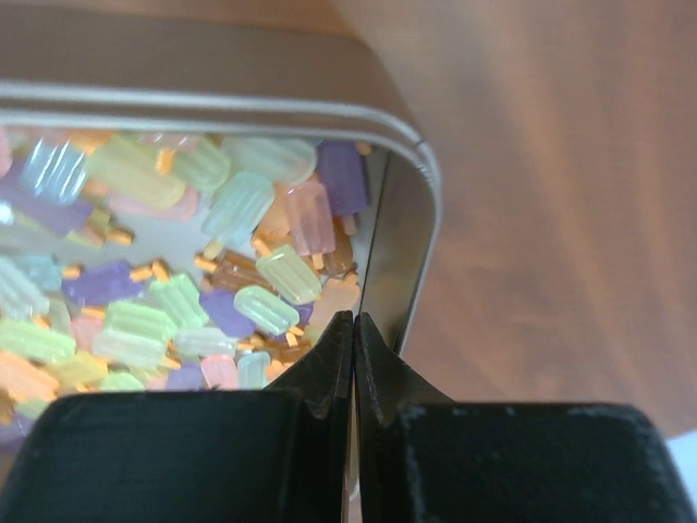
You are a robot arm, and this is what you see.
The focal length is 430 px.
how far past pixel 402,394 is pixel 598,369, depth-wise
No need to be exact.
roughly 181 millimeters
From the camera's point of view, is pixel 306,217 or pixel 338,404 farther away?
pixel 306,217
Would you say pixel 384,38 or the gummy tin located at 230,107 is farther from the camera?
pixel 384,38
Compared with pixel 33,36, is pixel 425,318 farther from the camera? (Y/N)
Y
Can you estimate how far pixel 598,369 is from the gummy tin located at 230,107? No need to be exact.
roughly 265 millimeters
